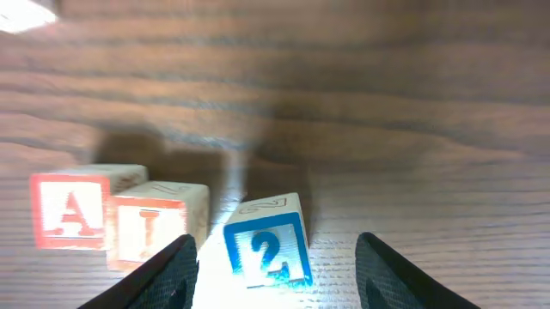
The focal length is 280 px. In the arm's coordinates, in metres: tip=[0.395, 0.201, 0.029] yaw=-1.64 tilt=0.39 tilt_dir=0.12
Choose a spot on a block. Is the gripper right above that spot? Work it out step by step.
Block: pixel (264, 231)
Going straight down, the gripper lands at: (273, 248)
Error right in the picture ≈ -0.003 m
Error up in the picture ≈ 0.007 m
Picture right, in the arm's axes = (cos(yaw), sin(yaw)) = (cos(-1.64), sin(-1.64)) = (-0.069, -0.998)
Picture up, in the arm's axes = (-sin(yaw), cos(yaw)) = (0.998, -0.069)
Move = error right × picture right + error up × picture up = -0.003 × (-0.069, -0.998) + 0.007 × (0.998, -0.069) = (0.007, 0.003) m
Target = tip + move = (0.395, 0.201) + (0.007, 0.003) = (0.402, 0.204) m
Length of the move = √(0.007² + 0.003²) = 0.008 m
Lined up (within 0.02 m)? 0.008 < 0.02, so yes
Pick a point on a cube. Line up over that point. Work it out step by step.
Cube: pixel (157, 211)
Going straight down, the gripper lands at: (273, 248)
Error right in the picture ≈ -0.044 m
Error up in the picture ≈ 0.013 m
Picture right, in the arm's axes = (cos(yaw), sin(yaw)) = (cos(-1.64), sin(-1.64)) = (-0.069, -0.998)
Picture up, in the arm's axes = (-sin(yaw), cos(yaw)) = (0.998, -0.069)
Move = error right × picture right + error up × picture up = -0.044 × (-0.069, -0.998) + 0.013 × (0.998, -0.069) = (0.016, 0.043) m
Target = tip + move = (0.395, 0.201) + (0.016, 0.043) = (0.411, 0.244) m
Length of the move = √(0.016² + 0.043²) = 0.046 m
Already lined up (within 0.02 m)? 0.046 ≥ 0.02, so no
